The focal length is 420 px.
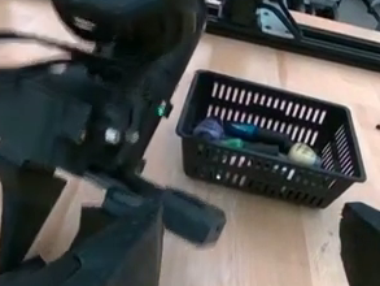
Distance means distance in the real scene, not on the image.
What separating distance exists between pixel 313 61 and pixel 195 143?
0.348 m

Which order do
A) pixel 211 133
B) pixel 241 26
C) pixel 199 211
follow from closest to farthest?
pixel 199 211
pixel 211 133
pixel 241 26

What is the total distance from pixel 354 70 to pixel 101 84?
0.492 metres

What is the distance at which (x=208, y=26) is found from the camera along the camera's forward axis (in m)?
0.603

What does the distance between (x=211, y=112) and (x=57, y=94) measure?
0.774 ft

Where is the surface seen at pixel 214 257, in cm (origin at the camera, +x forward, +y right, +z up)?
(30.3, 1.8, -8.3)

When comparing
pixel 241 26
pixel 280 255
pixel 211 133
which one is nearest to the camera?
pixel 280 255

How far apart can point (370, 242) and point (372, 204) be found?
326mm

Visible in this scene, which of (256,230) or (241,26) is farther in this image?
(241,26)

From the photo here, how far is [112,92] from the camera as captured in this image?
0.214 meters

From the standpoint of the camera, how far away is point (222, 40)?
60.0cm

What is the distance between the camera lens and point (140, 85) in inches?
9.11

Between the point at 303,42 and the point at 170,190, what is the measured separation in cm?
44.8

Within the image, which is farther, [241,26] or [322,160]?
[241,26]

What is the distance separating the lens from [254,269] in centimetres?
30.1

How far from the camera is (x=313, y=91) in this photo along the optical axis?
1.749 ft

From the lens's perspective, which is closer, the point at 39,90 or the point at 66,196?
the point at 39,90

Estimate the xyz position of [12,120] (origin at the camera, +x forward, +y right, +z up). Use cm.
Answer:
(20.3, -8.4, 1.1)

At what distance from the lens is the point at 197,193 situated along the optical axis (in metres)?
0.352

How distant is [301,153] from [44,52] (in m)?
0.306

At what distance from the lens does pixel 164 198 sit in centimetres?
22.8

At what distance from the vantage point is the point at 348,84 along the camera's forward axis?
569mm

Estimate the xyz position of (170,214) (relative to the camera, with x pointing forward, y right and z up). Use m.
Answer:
(0.222, -0.010, -0.037)
